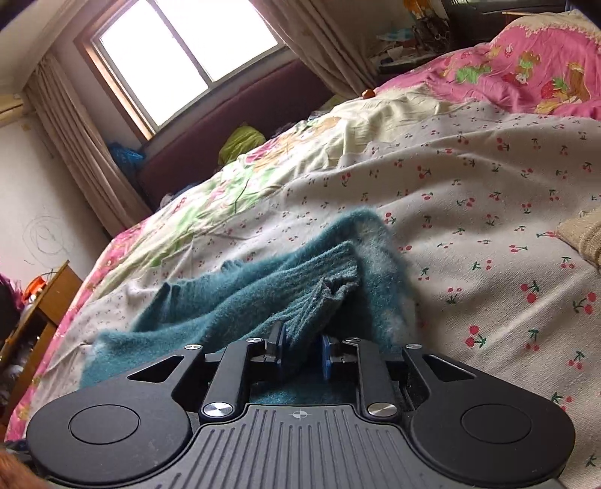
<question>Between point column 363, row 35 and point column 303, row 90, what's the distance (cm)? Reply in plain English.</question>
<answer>Around 55.9 centimeters.</answer>
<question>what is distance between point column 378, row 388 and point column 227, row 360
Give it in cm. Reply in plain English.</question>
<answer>That's roughly 4.5 centimeters.</answer>
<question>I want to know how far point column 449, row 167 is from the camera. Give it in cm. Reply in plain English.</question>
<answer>It's 24.3 centimeters away.</answer>
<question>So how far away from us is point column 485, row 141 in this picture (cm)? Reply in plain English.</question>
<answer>Roughly 22.4 centimeters.</answer>
